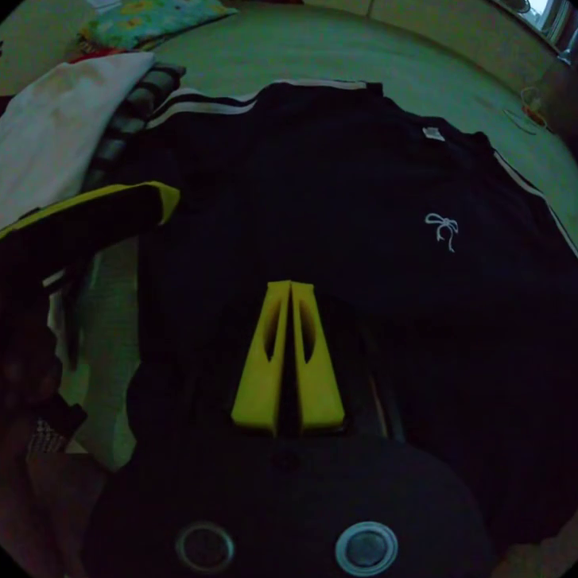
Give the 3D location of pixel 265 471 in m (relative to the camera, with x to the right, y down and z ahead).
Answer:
(-0.006, 0.042, 0.042)

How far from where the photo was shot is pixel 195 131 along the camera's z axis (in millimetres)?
228

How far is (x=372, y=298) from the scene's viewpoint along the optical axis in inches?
7.27

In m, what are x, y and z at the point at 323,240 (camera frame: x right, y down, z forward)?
(0.031, -0.043, 0.197)

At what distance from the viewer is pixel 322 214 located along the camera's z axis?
20.2 cm

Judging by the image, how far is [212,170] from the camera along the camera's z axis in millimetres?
218

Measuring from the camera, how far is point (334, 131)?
0.749 feet

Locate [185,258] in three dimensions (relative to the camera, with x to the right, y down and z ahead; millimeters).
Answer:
(-93, -28, 190)

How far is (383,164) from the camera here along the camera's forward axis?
21.9 cm

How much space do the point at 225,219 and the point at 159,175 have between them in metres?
0.11

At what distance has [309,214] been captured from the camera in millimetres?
202

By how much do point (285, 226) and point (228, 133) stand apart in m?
0.15

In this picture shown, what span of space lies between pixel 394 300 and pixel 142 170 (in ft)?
1.01

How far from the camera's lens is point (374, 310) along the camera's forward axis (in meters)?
0.18

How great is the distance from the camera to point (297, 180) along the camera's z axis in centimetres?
21.0

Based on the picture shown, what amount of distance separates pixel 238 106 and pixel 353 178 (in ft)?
0.63

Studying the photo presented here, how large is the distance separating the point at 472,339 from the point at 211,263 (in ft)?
0.85

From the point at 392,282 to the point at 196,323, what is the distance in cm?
17.2
